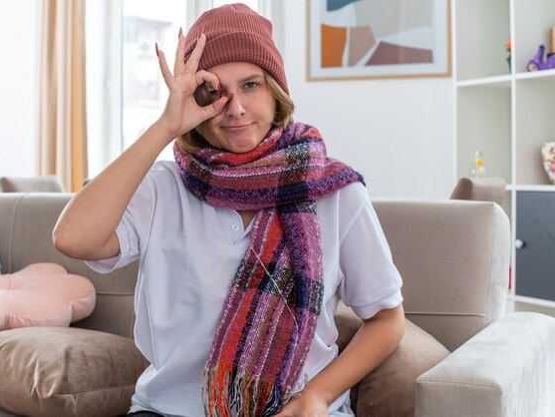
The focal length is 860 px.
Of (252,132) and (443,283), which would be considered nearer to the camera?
(252,132)

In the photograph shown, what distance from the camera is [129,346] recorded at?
203 centimetres

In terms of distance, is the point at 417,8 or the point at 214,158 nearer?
the point at 214,158

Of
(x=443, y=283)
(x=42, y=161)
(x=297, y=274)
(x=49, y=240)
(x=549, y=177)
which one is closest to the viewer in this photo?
(x=297, y=274)

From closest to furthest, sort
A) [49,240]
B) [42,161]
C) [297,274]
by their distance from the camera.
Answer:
1. [297,274]
2. [49,240]
3. [42,161]

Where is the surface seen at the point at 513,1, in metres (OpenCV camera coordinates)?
(0.94, -0.82, 3.41)

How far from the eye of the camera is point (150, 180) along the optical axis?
5.20 ft

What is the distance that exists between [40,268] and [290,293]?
109cm

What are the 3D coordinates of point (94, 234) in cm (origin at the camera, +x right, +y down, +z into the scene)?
(-31, 4, 144)

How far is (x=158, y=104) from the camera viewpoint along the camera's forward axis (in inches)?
202

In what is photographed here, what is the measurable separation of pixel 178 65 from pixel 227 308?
1.42 ft

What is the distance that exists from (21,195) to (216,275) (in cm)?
124

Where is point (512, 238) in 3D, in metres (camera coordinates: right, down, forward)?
(0.93, 0.12, 3.41)

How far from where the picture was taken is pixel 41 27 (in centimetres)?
445

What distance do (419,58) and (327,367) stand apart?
130 inches

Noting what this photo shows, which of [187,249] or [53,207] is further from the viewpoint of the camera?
[53,207]

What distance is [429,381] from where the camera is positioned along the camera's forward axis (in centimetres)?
143

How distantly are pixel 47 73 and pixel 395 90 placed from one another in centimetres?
184

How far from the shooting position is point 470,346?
166cm

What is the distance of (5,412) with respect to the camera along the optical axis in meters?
1.95

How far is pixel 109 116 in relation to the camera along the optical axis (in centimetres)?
497

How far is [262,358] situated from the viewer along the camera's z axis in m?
1.50

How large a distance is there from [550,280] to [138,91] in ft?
9.10
